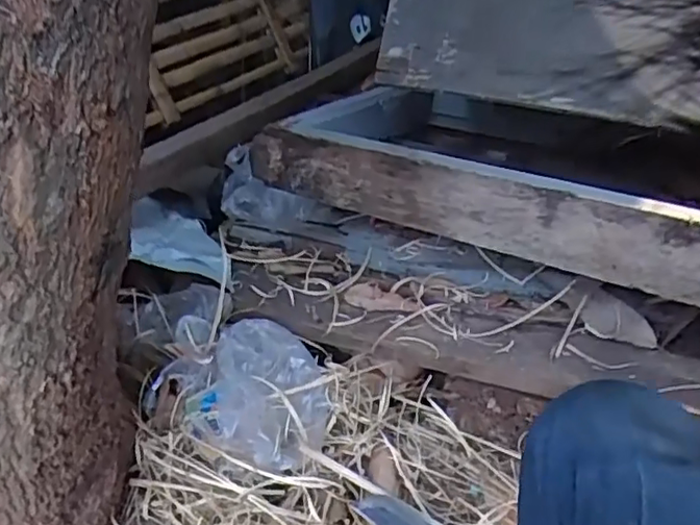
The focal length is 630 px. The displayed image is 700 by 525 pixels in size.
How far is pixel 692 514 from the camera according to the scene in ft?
1.282

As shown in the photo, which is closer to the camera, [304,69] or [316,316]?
[316,316]

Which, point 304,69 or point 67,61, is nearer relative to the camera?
point 67,61

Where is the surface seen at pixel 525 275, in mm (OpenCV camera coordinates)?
(293, 22, 1060)

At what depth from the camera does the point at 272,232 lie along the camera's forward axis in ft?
3.873

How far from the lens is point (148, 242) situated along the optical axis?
1.095m

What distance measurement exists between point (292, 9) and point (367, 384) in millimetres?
1404

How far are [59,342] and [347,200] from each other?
0.528m

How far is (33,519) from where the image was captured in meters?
0.666

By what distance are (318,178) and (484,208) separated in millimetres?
280

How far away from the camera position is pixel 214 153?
4.411 feet

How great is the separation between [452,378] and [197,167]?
735 mm

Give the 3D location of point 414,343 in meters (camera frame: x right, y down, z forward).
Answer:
(0.097, 0.122, 0.955)

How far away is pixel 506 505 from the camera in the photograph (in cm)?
83.8

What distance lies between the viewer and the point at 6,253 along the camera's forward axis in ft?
1.653

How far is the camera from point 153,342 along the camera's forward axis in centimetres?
99.6

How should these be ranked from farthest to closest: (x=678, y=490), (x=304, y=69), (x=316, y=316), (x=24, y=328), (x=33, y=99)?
(x=304, y=69) → (x=316, y=316) → (x=24, y=328) → (x=33, y=99) → (x=678, y=490)

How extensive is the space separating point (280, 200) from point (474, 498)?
62.8 cm

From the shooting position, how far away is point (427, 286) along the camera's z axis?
1056 mm

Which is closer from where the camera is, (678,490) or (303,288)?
(678,490)

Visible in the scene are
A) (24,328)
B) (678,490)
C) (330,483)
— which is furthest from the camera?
(330,483)

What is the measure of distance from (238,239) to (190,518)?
0.564 metres

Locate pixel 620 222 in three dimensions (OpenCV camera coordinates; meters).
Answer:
(0.339, -0.050, 0.795)
